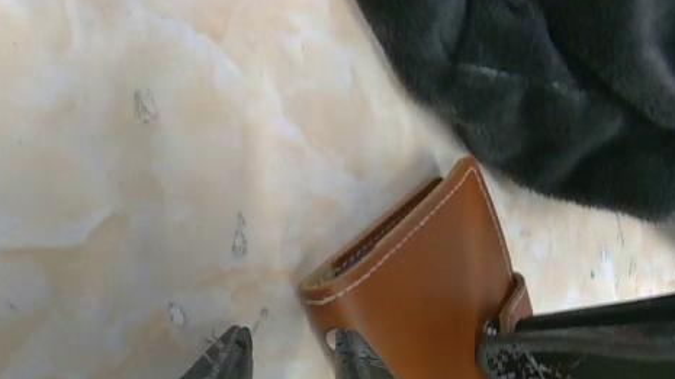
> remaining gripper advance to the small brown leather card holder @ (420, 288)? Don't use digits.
Three centimetres
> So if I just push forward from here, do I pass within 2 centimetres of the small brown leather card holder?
Nope
